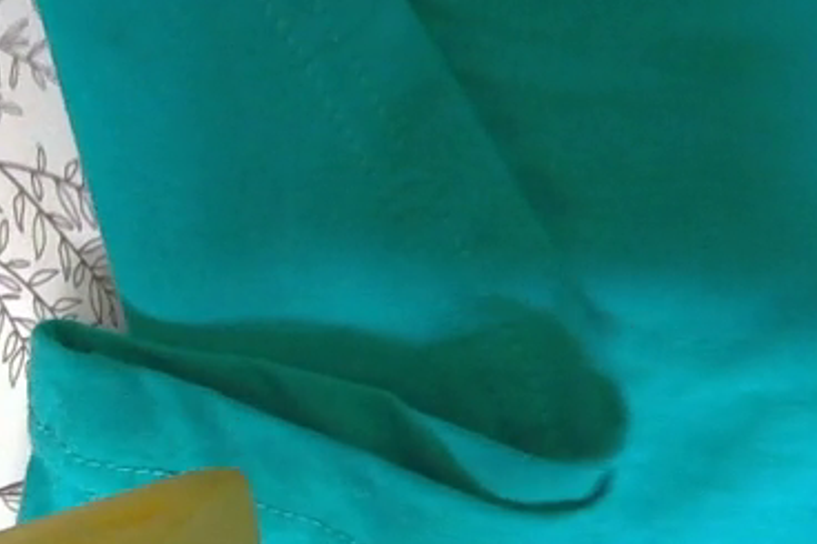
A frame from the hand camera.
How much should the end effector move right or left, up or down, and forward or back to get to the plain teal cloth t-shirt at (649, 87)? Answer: 2 cm to the right, 3 cm up and 5 cm forward.
